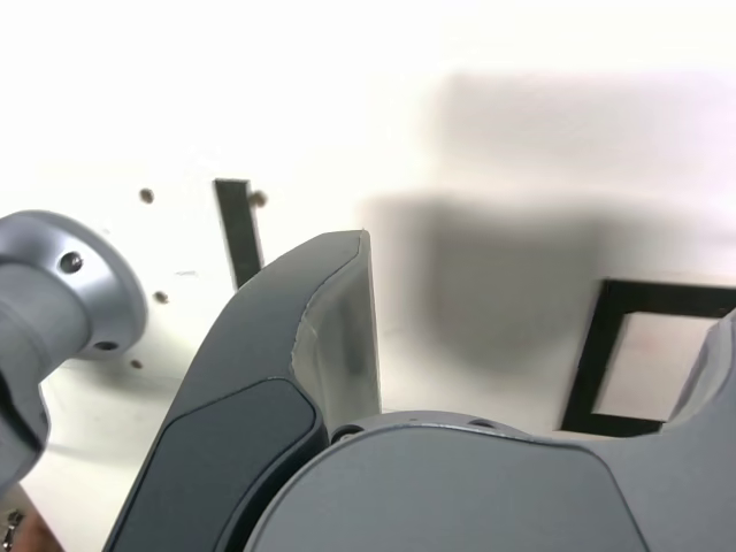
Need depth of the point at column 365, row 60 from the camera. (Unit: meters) 0.18 meters
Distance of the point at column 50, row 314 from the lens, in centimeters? 24 centimeters
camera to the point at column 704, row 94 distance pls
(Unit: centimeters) 17 centimeters
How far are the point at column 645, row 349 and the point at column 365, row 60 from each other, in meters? 0.19 meters
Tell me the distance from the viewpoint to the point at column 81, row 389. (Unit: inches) 13 inches
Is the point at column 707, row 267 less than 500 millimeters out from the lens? yes
